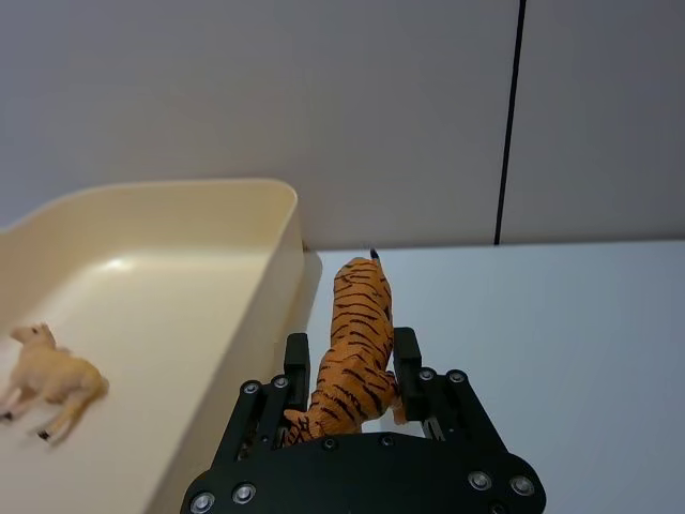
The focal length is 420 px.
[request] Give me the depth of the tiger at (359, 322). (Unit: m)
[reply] 0.161 metres
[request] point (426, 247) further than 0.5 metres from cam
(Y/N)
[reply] N
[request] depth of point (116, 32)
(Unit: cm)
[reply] 31.5 centimetres
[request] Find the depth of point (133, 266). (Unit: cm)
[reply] 42.2 centimetres
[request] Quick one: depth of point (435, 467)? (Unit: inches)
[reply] 4.1 inches
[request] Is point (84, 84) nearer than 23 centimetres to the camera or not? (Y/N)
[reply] N
